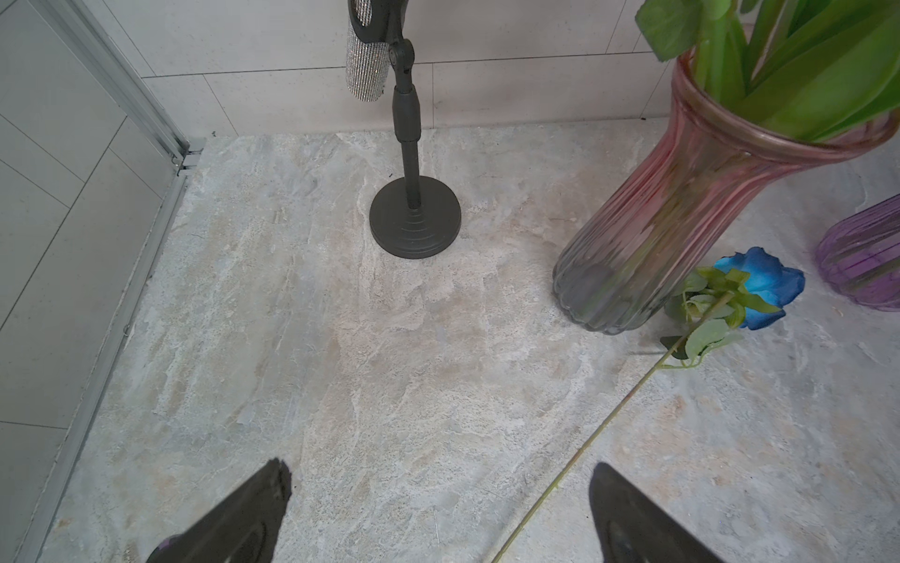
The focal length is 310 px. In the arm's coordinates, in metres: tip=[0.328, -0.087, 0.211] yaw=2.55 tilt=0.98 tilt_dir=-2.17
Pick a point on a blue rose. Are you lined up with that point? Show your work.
Blue rose: pixel (776, 282)
Going straight down, the gripper lands at: (437, 476)
Offset right in the image: about 0.314 m
Offset up in the image: about 0.146 m
Image right, in the arm's axes = (cos(yaw), sin(yaw)) = (cos(2.55), sin(2.55)) = (-0.830, 0.558)
Image up, in the arm's axes = (-sin(yaw), cos(yaw)) = (-0.558, -0.830)
Move = offset right * image right + offset up * image up = 0.314 * (-0.830, 0.558) + 0.146 * (-0.558, -0.830) = (-0.342, 0.054) m
New position = tip + move = (0.328, -0.087) + (-0.342, 0.054) = (-0.014, -0.033) m
Length of the move = sqrt((-0.342)^2 + 0.054^2) = 0.346 m
Lined up (within 0.02 m)? 0.346 >= 0.02, so no
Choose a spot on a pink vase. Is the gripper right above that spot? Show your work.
Pink vase: pixel (714, 161)
Going straight down, the gripper lands at: (437, 476)
Offset right in the image: about 0.150 m
Offset up in the image: about 0.138 m
Image right, in the arm's axes = (cos(yaw), sin(yaw)) = (cos(2.55), sin(2.55)) = (-0.830, 0.558)
Image up, in the arm's axes = (-sin(yaw), cos(yaw)) = (-0.558, -0.830)
Move = offset right * image right + offset up * image up = 0.150 * (-0.830, 0.558) + 0.138 * (-0.558, -0.830) = (-0.202, -0.031) m
New position = tip + move = (0.328, -0.087) + (-0.202, -0.031) = (0.126, -0.118) m
Length of the move = sqrt((-0.202)^2 + (-0.031)^2) = 0.204 m
Lined up (within 0.02 m)? 0.204 >= 0.02, so no
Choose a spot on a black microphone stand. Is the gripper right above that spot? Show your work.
Black microphone stand: pixel (414, 212)
Going straight down, the gripper lands at: (437, 476)
Offset right in the image: about -0.028 m
Offset up in the image: about 0.262 m
Image right, in the arm's axes = (cos(yaw), sin(yaw)) = (cos(2.55), sin(2.55)) = (-0.830, 0.558)
Image up, in the arm's axes = (-sin(yaw), cos(yaw)) = (-0.558, -0.830)
Move = offset right * image right + offset up * image up = -0.028 * (-0.830, 0.558) + 0.262 * (-0.558, -0.830) = (-0.123, -0.233) m
New position = tip + move = (0.328, -0.087) + (-0.123, -0.233) = (0.205, -0.320) m
Length of the move = sqrt((-0.123)^2 + (-0.233)^2) = 0.263 m
Lined up (within 0.02 m)? 0.263 >= 0.02, so no
